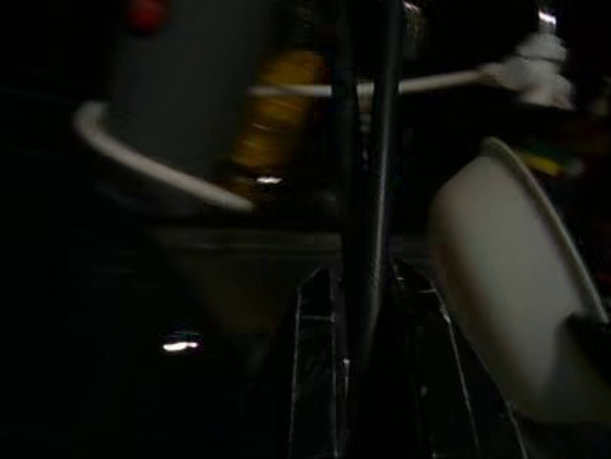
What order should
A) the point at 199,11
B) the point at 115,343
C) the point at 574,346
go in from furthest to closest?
1. the point at 199,11
2. the point at 115,343
3. the point at 574,346

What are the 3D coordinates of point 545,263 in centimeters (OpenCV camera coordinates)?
(10.0, 1.4, 23.4)

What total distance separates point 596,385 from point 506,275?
5.6cm

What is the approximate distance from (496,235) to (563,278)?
0.107 feet

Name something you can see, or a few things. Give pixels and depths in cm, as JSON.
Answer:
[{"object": "rod", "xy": [387, 154], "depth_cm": 10.4}]

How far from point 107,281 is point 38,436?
0.13 metres

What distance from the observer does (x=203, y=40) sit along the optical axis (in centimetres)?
40.6

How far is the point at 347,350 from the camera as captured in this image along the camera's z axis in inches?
3.25

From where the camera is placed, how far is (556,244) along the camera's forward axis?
0.763 ft

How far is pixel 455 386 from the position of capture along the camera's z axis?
0.07 meters

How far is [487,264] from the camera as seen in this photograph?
0.24 meters

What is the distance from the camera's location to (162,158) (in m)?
0.44

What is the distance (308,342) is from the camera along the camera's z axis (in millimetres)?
78

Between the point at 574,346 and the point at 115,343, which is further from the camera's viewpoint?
the point at 115,343

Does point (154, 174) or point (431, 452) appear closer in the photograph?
point (431, 452)

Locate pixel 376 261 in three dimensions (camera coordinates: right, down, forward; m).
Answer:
(0.011, 0.005, 0.091)

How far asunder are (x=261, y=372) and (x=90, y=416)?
221 millimetres

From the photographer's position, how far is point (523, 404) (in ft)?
0.78
